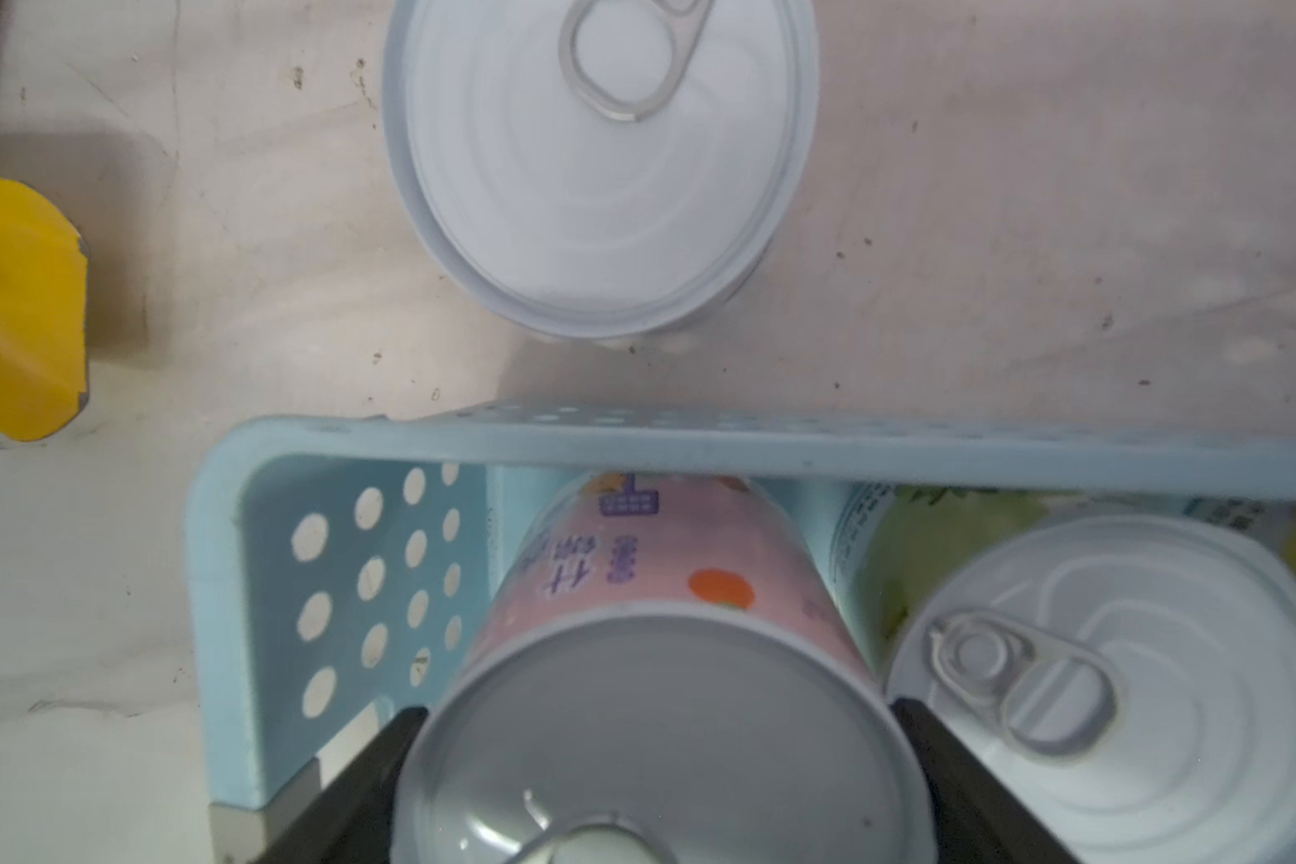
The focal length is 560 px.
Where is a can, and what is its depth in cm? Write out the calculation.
Position in the image: (672, 625)
Endpoints: (443, 698), (882, 698)
Span in the image = 882 - 443 = 439 px
Real span ~ 5.7 cm
Depth = focal length * real span / span in the image = 560 * 5.7 / 439 = 7.3 cm
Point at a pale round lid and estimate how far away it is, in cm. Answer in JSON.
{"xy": [1130, 660], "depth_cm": 9.4}
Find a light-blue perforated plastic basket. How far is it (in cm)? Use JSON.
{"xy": [358, 525], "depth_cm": 11.4}
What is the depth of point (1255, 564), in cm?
8.7
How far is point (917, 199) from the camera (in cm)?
14.5
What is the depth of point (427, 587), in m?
0.14
